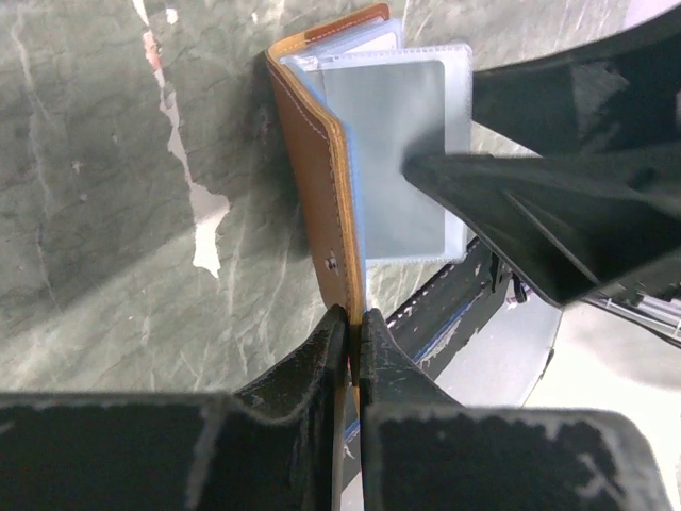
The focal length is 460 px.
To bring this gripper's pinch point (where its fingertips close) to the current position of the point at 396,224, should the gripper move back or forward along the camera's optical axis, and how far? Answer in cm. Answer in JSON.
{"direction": "forward", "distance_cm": 4.3}

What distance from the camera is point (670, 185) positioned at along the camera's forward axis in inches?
4.60

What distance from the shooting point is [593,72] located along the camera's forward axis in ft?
0.555

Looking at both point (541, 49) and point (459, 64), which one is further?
point (541, 49)

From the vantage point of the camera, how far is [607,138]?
186mm

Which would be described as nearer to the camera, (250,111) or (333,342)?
(333,342)

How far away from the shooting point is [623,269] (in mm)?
150

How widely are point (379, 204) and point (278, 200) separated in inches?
1.71

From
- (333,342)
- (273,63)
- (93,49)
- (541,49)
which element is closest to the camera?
(333,342)

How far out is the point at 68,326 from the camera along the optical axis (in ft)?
0.490

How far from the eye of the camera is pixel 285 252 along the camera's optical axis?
8.40 inches

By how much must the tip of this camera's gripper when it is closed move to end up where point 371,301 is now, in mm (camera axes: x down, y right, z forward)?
(11, 14, 140)

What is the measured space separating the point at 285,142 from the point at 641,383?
3.546ft

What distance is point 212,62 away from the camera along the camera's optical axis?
0.508 feet

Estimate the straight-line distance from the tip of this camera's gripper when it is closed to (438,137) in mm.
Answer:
74

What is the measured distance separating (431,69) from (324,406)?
132mm

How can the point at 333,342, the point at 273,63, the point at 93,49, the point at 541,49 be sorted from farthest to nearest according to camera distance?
the point at 541,49
the point at 273,63
the point at 93,49
the point at 333,342

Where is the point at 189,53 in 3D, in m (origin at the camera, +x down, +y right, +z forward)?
(-0.063, -0.047, 0.148)

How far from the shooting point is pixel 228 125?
0.550 ft

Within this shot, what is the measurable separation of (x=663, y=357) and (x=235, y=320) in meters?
1.069

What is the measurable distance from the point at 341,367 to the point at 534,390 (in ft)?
3.500

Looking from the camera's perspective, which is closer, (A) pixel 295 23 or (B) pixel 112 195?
(B) pixel 112 195

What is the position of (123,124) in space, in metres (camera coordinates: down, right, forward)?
(-0.039, -0.064, 0.141)

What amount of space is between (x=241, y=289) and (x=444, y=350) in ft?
0.836

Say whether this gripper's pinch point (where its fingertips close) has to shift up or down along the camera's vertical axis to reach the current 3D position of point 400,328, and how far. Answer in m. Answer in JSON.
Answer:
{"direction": "down", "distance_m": 0.035}

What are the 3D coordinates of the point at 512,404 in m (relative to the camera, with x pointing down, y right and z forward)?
(0.266, 0.308, 0.796)

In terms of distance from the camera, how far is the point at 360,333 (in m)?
0.119
